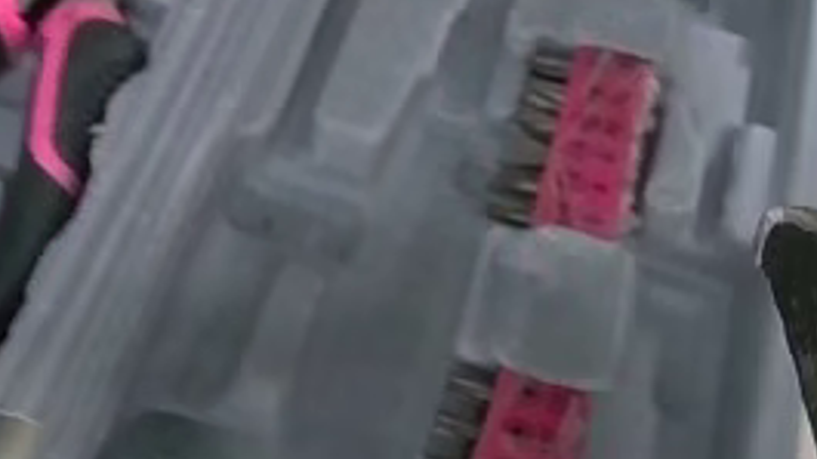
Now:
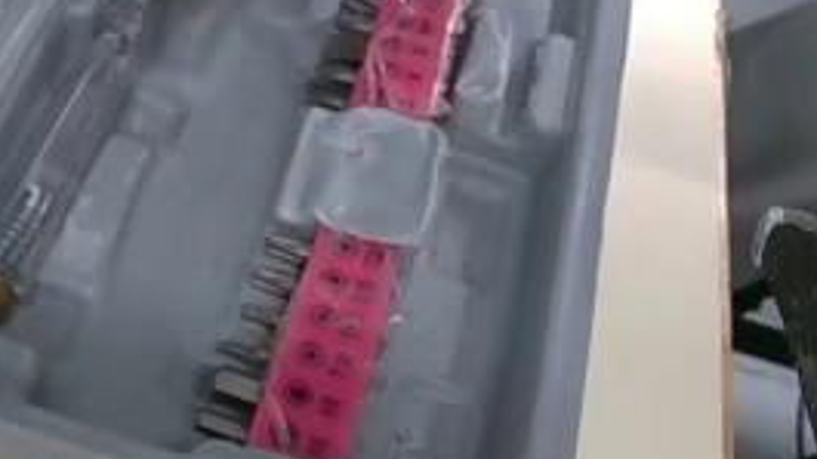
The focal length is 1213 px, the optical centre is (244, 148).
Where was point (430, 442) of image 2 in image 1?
out of view
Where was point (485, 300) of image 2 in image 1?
[679, 440]
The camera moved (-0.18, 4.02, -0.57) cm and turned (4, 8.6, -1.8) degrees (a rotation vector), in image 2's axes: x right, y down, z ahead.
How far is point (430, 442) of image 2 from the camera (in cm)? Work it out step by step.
Match in image 1: out of view, so can't triangulate
Depth ≈ 20.0 cm
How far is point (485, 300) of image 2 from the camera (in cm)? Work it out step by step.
Match in image 1: (679, 440)
Lens distortion: small
Without the rotation = (679, 440) rotated by (-4, -8.6, 1.8) degrees = (479, 528)
Parallax in y = 528 − 300 = 228 px
Pixels from centre = 528 − 148 = 380 px
Depth = (focal length × move down − pixels from centre × move ahead) ÷ parallax = (1213 × 4.02 − 380 × (-0.57)) ÷ 228 = (4876.26 − (-216.6)) ÷ 228 = 5092.86 ÷ 228 = 22.3 cm
